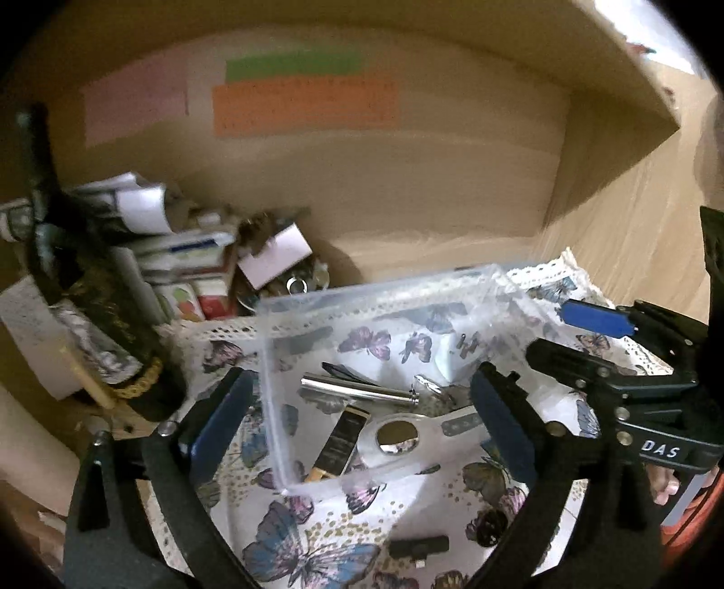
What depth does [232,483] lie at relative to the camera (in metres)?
0.164

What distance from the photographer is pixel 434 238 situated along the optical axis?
15.64 inches

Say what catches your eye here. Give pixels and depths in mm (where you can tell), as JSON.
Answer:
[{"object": "bottle", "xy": [104, 327]}, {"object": "tube", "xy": [336, 446], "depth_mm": 191}]

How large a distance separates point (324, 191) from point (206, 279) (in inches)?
6.66

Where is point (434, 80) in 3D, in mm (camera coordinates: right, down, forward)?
(85, -251, 250)

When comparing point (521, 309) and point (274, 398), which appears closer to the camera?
point (274, 398)

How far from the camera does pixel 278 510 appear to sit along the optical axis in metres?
0.153

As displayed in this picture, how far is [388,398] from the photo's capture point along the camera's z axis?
22.6 centimetres

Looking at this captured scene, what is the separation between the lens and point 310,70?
0.715ft

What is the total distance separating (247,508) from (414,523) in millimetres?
125

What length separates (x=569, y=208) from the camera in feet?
1.192

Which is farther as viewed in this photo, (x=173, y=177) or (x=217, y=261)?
(x=173, y=177)

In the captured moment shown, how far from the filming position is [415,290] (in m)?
0.350

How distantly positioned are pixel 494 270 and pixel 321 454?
25.5 cm

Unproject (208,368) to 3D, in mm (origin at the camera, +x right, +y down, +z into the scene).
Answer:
(-155, 75, 243)

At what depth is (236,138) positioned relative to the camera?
24.3 cm

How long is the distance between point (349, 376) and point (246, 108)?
11.55 inches

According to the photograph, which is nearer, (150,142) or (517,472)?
(517,472)
